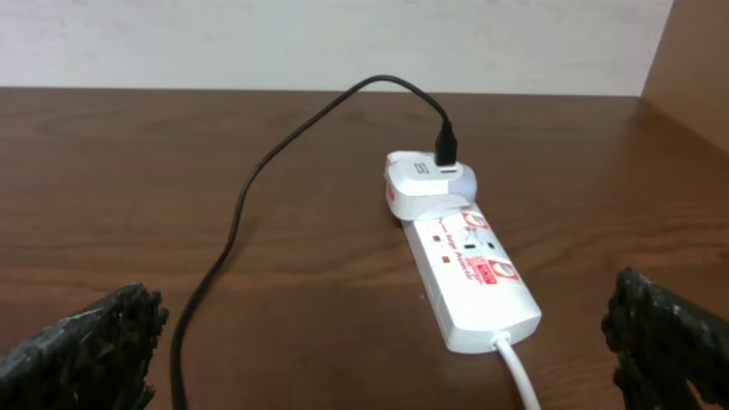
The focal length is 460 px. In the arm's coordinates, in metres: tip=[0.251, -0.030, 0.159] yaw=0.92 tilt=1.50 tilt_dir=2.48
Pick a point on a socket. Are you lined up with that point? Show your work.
Socket: at (465, 272)
Spot straight below the gripper: below the picture
Error right in the picture ~ 0.076 m
Error up in the picture ~ 0.170 m
Picture right, in the arm's axes = (cos(yaw), sin(yaw)) = (cos(0.92), sin(0.92)) = (0.606, 0.796)
Picture up, in the arm's axes = (-sin(yaw), cos(yaw)) = (-0.796, 0.606)
Move = error right * picture right + error up * picture up = 0.076 * (0.606, 0.796) + 0.170 * (-0.796, 0.606) = (-0.089, 0.164) m
New position = tip + move = (0.251, -0.030) + (-0.089, 0.164) = (0.162, 0.134) m
Length of the move = sqrt((-0.089)**2 + 0.164**2) = 0.187 m
Lined up (within 0.02 m)? 0.187 >= 0.02, so no
